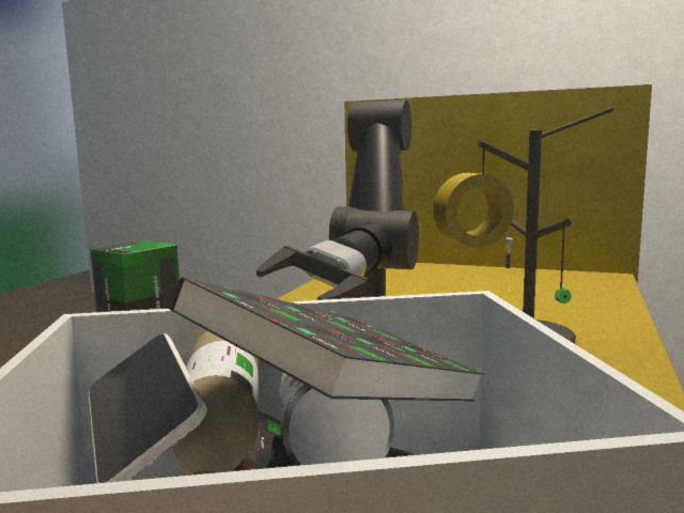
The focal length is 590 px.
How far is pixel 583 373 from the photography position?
1.299ft

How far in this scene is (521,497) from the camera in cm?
27.7

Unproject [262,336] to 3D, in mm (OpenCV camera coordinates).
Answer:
(-45, 45, 326)

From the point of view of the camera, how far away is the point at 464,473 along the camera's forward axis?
270mm

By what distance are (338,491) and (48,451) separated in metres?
0.299

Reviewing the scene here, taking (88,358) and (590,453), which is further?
(88,358)

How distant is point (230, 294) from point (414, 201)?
4.016 ft

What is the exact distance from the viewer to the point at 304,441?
377mm

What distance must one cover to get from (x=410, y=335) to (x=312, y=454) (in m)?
0.213

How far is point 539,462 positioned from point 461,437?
0.332 m

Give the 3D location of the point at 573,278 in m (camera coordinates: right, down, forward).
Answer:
(0.535, 0.051, 1.363)

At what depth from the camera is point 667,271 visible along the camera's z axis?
8.291 feet

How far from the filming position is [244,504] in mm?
258

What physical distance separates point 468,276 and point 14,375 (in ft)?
3.743

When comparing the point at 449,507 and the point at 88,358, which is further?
the point at 88,358

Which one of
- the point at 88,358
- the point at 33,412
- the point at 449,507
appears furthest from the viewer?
the point at 88,358

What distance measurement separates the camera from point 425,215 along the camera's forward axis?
1.549 metres

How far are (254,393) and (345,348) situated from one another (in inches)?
5.42

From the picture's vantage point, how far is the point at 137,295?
2.308 feet

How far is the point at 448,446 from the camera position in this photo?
0.594 m

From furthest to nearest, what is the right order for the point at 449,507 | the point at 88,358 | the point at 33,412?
the point at 88,358, the point at 33,412, the point at 449,507

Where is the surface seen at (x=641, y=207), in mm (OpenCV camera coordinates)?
(692, -112, 1362)
